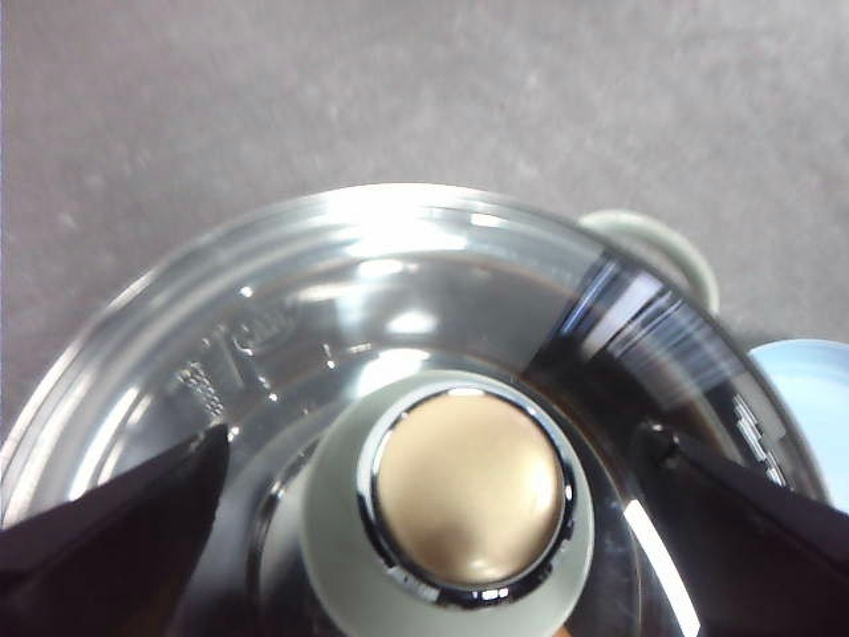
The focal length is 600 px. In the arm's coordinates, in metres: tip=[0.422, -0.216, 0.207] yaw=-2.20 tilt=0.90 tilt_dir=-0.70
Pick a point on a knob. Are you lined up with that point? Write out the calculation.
Knob: pixel (466, 485)
Where the gripper would land, going straight down: (434, 441)
Offset right in the image ≈ 0.006 m
Offset up in the image ≈ -0.010 m
Image right, in the arm's axes = (cos(yaw), sin(yaw)) = (cos(-2.20), sin(-2.20)) = (-0.589, -0.808)
Image up, in the arm's axes = (-sin(yaw), cos(yaw)) = (0.808, -0.589)
Move = offset right × image right + offset up × image up = 0.006 × (-0.589, -0.808) + (-0.010) × (0.808, -0.589) = (-0.012, 0.001) m
Target = tip + move = (0.422, -0.216) + (-0.012, 0.001) = (0.410, -0.215) m
Length of the move = √((-0.012)² + 0.001²) = 0.012 m
Lined up (within 0.02 m)? 0.012 < 0.02, so yes
